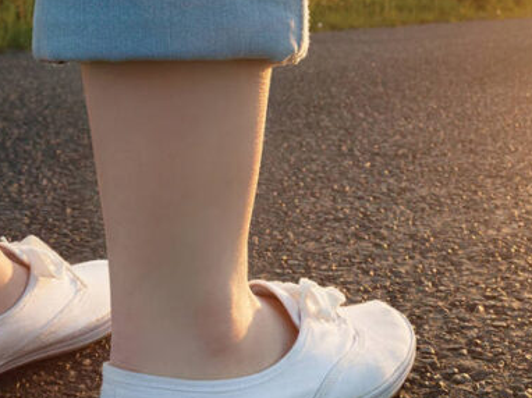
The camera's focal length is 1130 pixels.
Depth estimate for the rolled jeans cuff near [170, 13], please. The camera is 551 mm from the rolled jeans cuff near [170, 13].
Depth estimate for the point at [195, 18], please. The camera is 554 mm from the point at [195, 18].
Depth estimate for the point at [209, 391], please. The camera is 645 mm from the point at [209, 391].
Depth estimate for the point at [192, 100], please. The camera is 580 mm from the point at [192, 100].
